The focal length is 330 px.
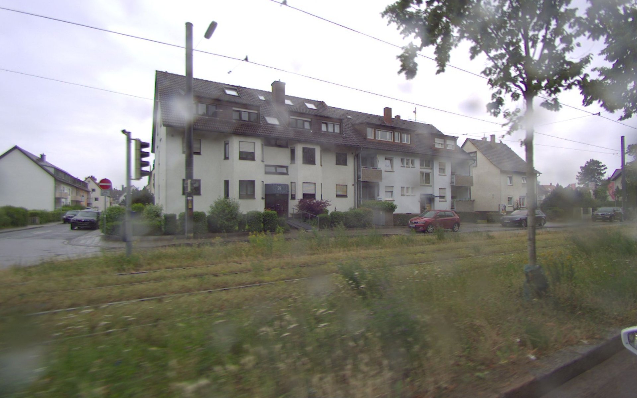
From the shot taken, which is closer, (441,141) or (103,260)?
(103,260)

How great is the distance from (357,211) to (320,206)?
10.4 ft

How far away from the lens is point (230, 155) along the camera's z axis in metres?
23.5

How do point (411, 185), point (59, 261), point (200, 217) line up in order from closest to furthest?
point (59, 261) → point (200, 217) → point (411, 185)

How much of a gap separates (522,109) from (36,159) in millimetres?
73766

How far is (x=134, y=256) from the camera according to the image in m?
9.13

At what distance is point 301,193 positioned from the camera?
86.3ft

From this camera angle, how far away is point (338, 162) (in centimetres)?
2913

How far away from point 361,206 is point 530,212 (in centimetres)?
1991

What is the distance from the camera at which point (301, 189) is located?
26.3m

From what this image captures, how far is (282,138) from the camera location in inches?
1066

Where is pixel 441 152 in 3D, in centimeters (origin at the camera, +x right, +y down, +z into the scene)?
(1293, -507, 3501)

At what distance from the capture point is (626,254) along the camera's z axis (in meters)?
6.71

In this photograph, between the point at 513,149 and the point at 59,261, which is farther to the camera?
the point at 513,149

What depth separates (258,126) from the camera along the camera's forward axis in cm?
2443

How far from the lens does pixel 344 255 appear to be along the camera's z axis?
30.8 feet

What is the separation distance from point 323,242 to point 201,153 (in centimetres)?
1495

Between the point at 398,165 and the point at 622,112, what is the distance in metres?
24.8

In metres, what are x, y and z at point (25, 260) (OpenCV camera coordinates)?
(-7.50, 1.44, 8.29)

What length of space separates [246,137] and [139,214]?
28.5 feet

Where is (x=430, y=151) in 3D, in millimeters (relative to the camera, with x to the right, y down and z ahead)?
(11440, -5071, 34235)

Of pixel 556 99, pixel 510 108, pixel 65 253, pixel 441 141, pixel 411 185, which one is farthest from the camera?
pixel 441 141

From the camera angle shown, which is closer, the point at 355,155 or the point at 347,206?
the point at 347,206
